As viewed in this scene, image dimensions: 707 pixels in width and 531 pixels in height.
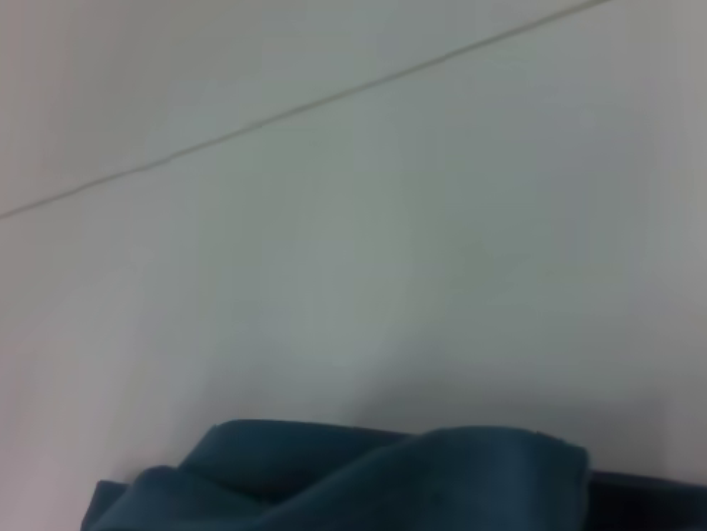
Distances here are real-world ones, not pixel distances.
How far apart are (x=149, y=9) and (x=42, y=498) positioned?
0.286 metres

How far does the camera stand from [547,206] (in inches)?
11.27

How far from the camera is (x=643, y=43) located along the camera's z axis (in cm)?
28.7

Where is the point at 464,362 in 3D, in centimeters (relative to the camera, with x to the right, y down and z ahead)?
(3.6, 3.2, 28.3)

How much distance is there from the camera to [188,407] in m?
0.361

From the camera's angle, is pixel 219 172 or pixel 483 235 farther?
pixel 219 172

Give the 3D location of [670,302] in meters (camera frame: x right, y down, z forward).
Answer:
(0.090, 0.011, 0.247)

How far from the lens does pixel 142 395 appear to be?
38.3 centimetres

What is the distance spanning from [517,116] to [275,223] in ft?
0.382

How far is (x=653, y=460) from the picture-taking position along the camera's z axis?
0.768 feet

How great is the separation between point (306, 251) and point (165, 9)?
0.232 metres

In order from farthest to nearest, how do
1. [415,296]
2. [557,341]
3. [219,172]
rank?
[219,172], [415,296], [557,341]

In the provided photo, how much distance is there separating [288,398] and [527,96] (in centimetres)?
14.1

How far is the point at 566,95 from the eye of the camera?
299mm

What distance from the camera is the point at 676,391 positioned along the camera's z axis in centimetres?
23.7

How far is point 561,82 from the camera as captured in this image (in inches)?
11.91

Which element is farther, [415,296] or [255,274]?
[255,274]

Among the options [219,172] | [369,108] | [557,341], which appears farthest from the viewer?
[219,172]

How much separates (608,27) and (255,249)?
168 millimetres

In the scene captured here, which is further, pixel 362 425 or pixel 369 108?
pixel 369 108

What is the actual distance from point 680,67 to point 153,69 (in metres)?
0.309

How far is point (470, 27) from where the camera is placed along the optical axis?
341 millimetres

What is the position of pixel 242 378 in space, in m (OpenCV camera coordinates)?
(-0.044, 0.045, 0.347)
